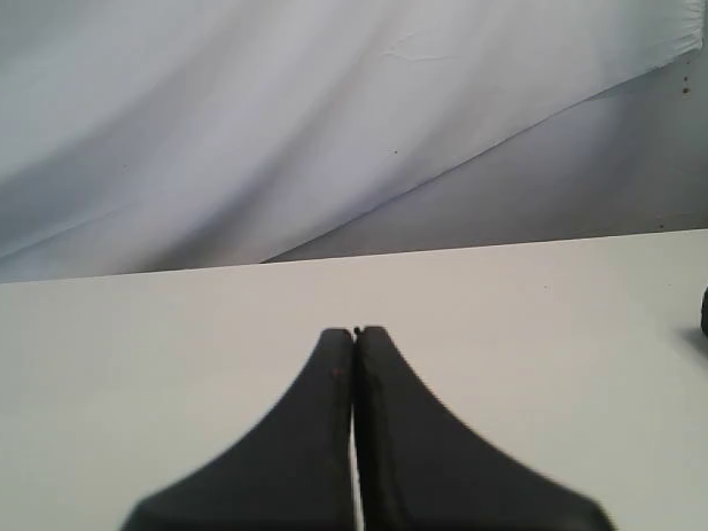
Tell me how much more distant the point at (550,24) is than the point at (194,280). 8.0 inches
What distance separates the point at (538,146) from the point at (637,364)? 21.9 inches
What's the distance from my viewpoint to the point at (637,364)? 19.2 inches
I'd like to know the distance between the point at (194,280) and the point at (629,365). 18.3 inches
depth of the point at (538,146) 37.8 inches
What's the distance from my viewpoint to the point at (629,365)? 19.2 inches
Give the depth of the point at (210,427) relative to the camera. 17.3 inches
